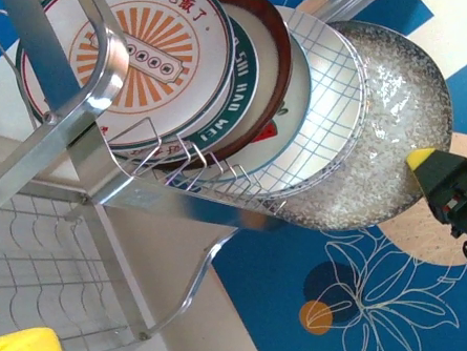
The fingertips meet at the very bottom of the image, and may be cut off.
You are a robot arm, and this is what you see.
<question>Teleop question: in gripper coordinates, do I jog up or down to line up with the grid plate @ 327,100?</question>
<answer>down</answer>
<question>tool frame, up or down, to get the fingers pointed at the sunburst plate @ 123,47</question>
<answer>up</answer>
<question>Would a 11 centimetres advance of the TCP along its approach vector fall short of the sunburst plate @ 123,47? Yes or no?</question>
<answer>Yes</answer>
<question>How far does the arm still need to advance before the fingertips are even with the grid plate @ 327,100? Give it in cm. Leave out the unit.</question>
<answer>41</answer>
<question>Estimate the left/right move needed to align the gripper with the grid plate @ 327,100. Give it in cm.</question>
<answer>7 to the right</answer>
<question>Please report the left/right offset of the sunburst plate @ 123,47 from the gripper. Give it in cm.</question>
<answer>9 to the left</answer>
